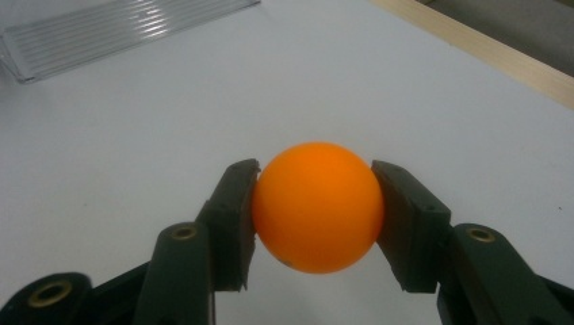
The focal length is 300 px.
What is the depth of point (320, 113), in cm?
24.1
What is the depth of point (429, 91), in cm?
26.4
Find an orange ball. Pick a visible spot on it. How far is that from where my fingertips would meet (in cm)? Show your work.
Where the fingertips would meet: at (309, 179), depth ≈ 11.2 cm
Orange ball: at (317, 210), depth ≈ 7.4 cm
Forward = object depth − fingertip depth = 7.4 − 11.2 = -3.8 cm
Right of the fingertips ≈ -0.1 cm
Down from the fingertips ≈ 0.6 cm
Total distance = √(forward² + right² + down²) = √((-3.8)² + (-0.1)² + 0.6²) = 3.8 cm
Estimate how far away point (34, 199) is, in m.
0.186
